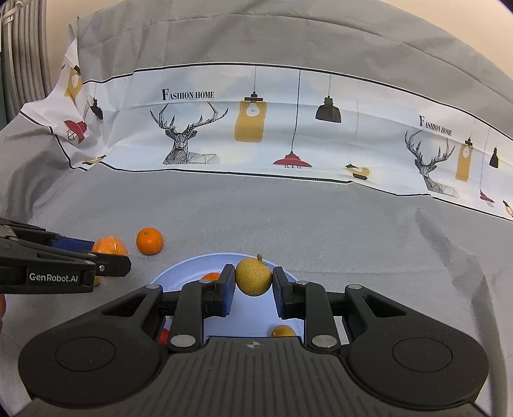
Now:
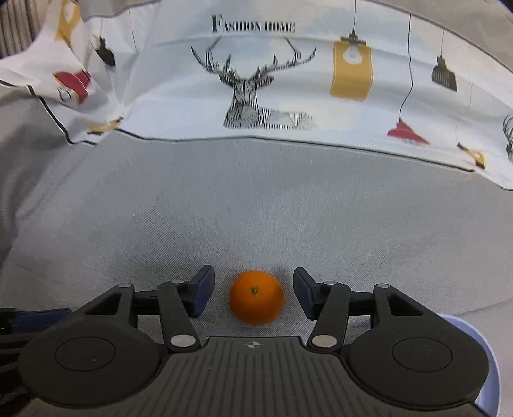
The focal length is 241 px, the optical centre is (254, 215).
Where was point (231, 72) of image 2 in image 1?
[172, 128]
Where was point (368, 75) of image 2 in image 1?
[260, 124]
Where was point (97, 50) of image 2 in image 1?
[91, 106]
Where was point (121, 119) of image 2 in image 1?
[104, 156]
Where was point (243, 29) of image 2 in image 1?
[182, 98]
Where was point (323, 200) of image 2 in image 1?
[203, 202]
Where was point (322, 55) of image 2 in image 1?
[232, 112]
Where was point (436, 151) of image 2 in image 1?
[315, 171]
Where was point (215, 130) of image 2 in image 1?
[158, 165]
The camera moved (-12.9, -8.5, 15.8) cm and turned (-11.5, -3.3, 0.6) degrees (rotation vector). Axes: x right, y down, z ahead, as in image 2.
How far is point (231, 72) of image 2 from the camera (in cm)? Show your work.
In image 1: (172, 128)
Lens distortion: too large to triangulate
Depth by eye ≈ 32.2 cm
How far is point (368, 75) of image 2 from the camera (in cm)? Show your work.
In image 1: (260, 124)
Lens distortion: too large to triangulate
Depth by eye ≈ 29.0 cm
